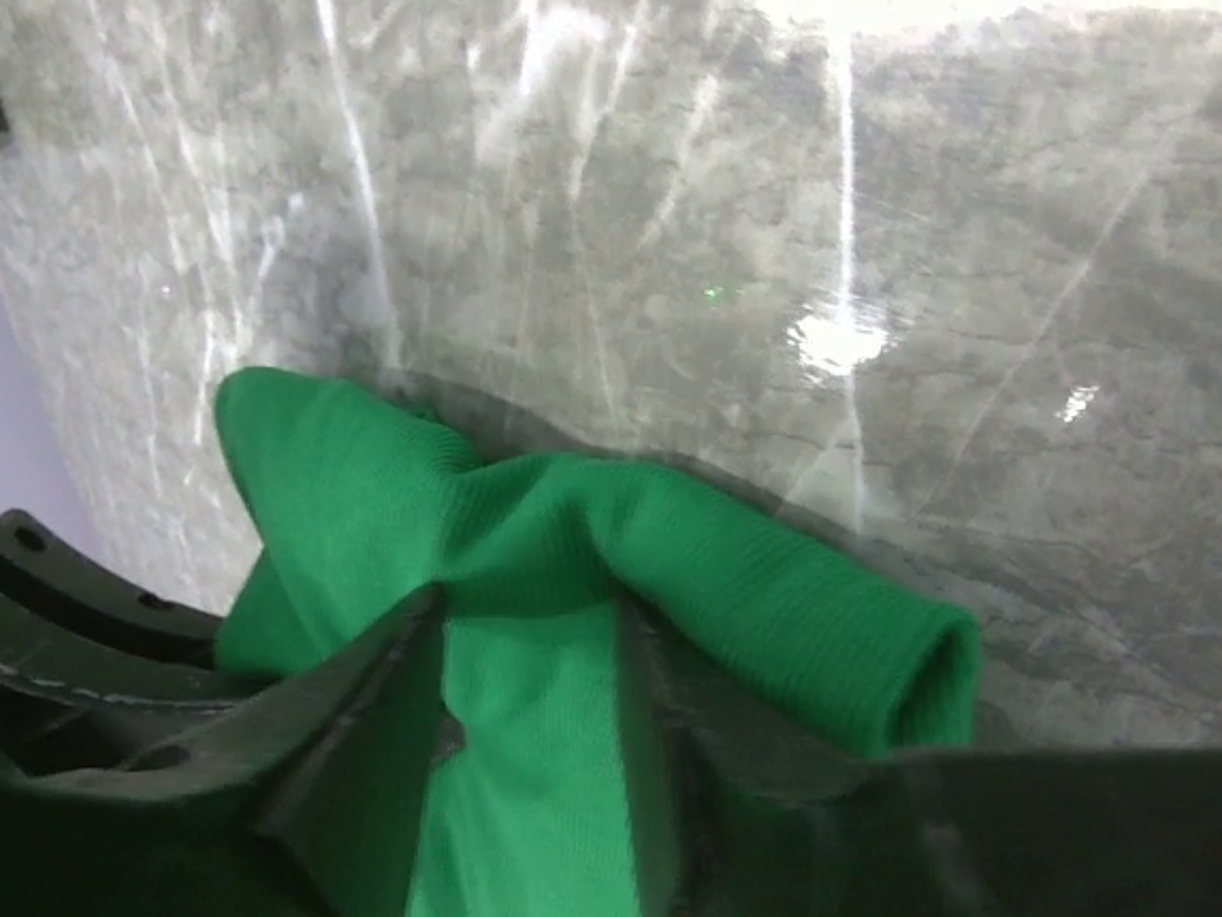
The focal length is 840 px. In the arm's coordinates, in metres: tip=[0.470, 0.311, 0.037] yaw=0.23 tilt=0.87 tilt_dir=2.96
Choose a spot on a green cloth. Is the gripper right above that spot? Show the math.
Green cloth: pixel (372, 502)
Where the gripper would land: (526, 602)
Offset right in the image ≈ -0.036 m
Offset up in the image ≈ 0.007 m
Image right, in the arm's axes = (cos(yaw), sin(yaw)) = (cos(0.23), sin(0.23)) = (0.974, 0.228)
Image up, in the arm's axes = (-sin(yaw), cos(yaw)) = (-0.228, 0.974)
Move = offset right × image right + offset up × image up = -0.036 × (0.974, 0.228) + 0.007 × (-0.228, 0.974) = (-0.037, -0.001) m
Target = tip + move = (0.470, 0.311) + (-0.037, -0.001) = (0.433, 0.310) m
Length of the move = √((-0.037)² + (-0.001)²) = 0.037 m
Lined up (within 0.02 m)? 0.037 ≥ 0.02, so no
